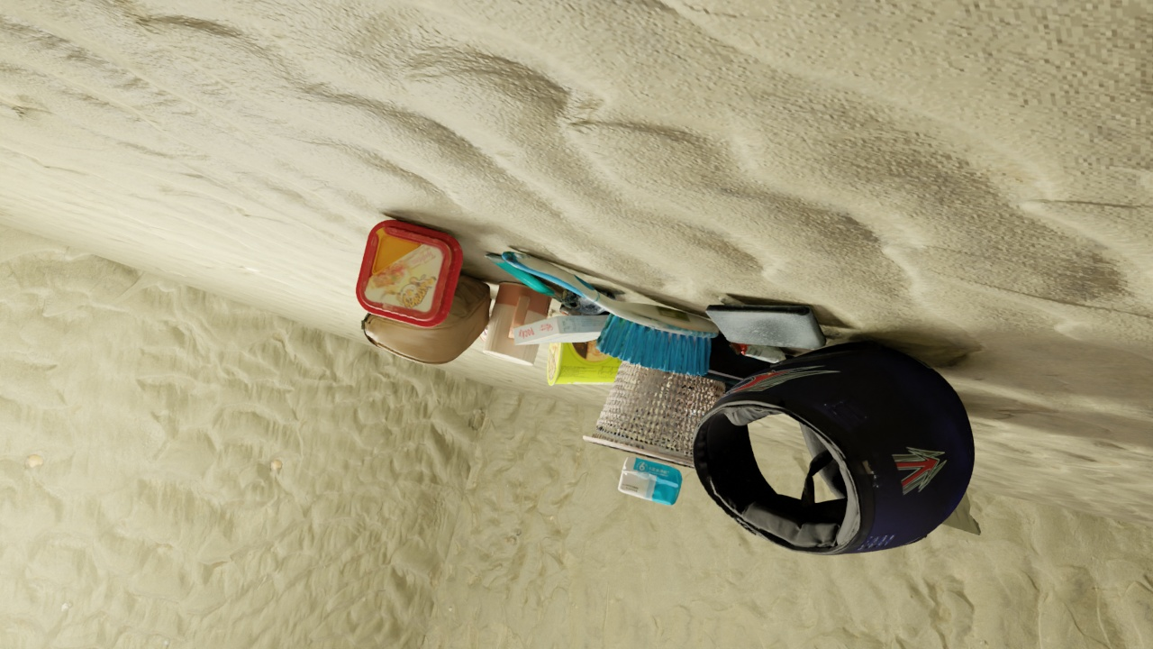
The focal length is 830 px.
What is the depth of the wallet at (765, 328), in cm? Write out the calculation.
Opposite edges: (717, 327), (820, 327)
Real size parallel to the image plane ≈ 11.9 cm
Size in the image = 820 − 717 = 103 px
Depth = focal length × real size ÷ size in the image = 830 × 11.9 ÷ 103 = 95.9 cm
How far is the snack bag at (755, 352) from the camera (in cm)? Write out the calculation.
Opposite edges: (730, 345), (786, 355)
Real size parallel to the image plane ≈ 7.7 cm
Size in the image = √((786 − 730)² + (355 − 345)²) = 57 px
Depth = focal length × real size ÷ size in the image = 830 × 7.7 ÷ 57 = 112.1 cm
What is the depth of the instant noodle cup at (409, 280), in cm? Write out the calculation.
Opposite edges: (362, 262), (457, 285)
Real size parallel to the image plane ≈ 12.2 cm
Size in the image = √((457 − 362)² + (285 − 262)²) = 98 px
Depth = focal length × real size ÷ size in the image = 830 × 12.2 ÷ 98 = 103.3 cm
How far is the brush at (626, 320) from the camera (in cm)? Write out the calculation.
Opposite edges: (489, 256), (713, 339)
Real size parallel to the image plane ≈ 30.3 cm
Size in the image = √((713 − 489)² + (339 − 256)²) = 239 px
Depth = focal length × real size ÷ size in the image = 830 × 30.3 ÷ 239 = 105.2 cm
